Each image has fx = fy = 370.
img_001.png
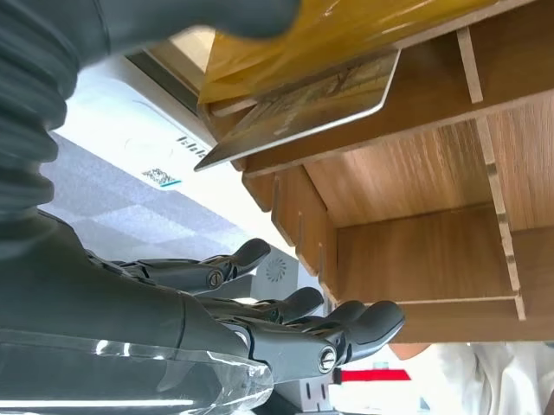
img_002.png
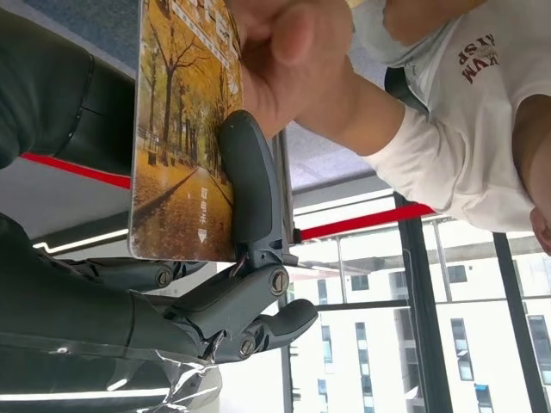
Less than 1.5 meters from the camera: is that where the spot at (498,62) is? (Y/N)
Y

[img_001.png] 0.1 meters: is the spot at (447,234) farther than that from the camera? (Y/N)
Y

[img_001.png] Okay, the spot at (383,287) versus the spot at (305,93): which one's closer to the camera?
the spot at (305,93)

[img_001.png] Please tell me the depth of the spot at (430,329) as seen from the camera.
0.215 meters

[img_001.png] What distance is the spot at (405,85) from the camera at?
0.145 meters

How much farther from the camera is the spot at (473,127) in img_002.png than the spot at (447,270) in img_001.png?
0.427 meters

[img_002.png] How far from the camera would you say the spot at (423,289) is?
2.190 meters

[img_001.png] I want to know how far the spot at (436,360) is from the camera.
0.693 meters

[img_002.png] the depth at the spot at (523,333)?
1.867 meters

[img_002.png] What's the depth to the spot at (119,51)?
1.479 meters

